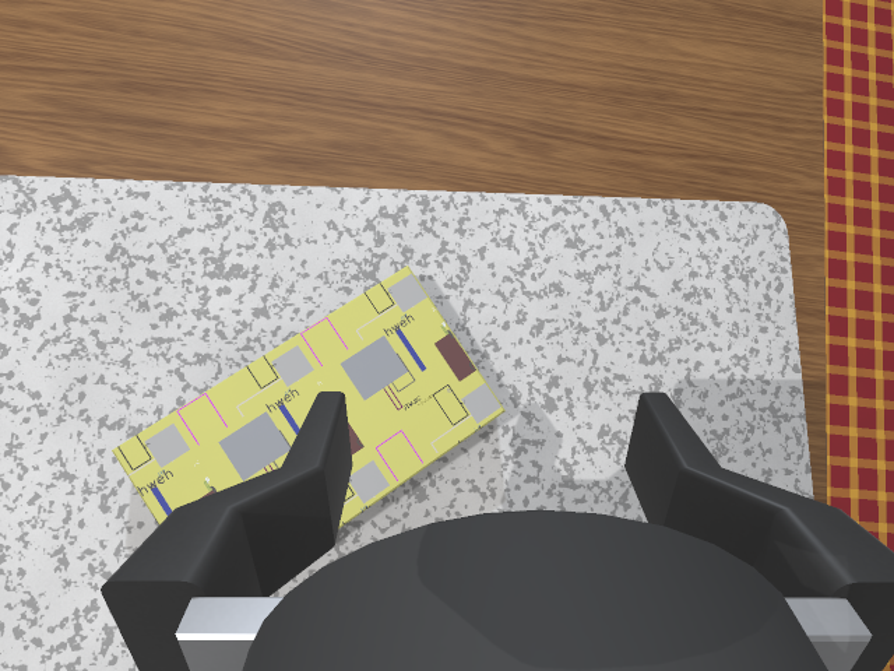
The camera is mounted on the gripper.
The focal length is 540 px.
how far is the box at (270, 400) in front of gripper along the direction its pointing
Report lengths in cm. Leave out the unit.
7.6
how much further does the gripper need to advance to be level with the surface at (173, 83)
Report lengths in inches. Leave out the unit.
6.9
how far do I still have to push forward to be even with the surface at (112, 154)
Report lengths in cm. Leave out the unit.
15.2
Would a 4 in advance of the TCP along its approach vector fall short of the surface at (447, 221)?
Yes.
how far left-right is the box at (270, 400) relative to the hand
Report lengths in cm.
left by 7.8
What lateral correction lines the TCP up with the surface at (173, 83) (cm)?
left by 13.4
